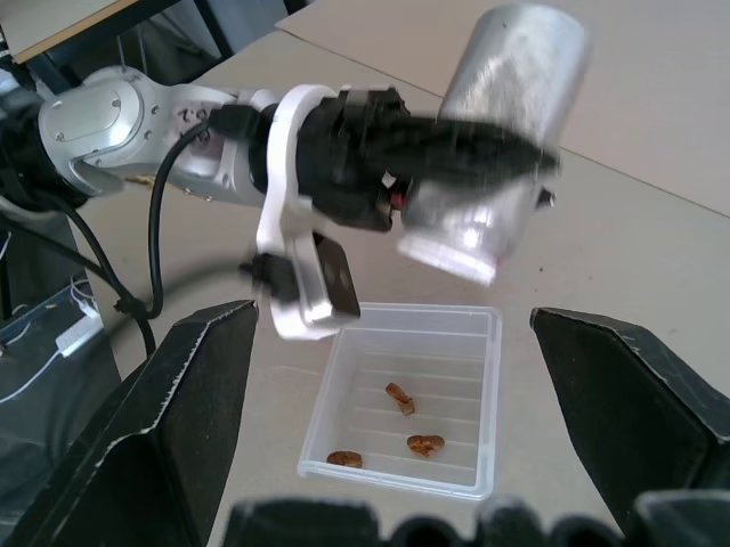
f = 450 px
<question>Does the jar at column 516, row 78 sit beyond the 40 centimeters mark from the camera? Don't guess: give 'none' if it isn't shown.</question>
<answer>no</answer>
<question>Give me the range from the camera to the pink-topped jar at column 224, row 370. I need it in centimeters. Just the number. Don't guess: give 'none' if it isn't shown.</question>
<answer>none</answer>
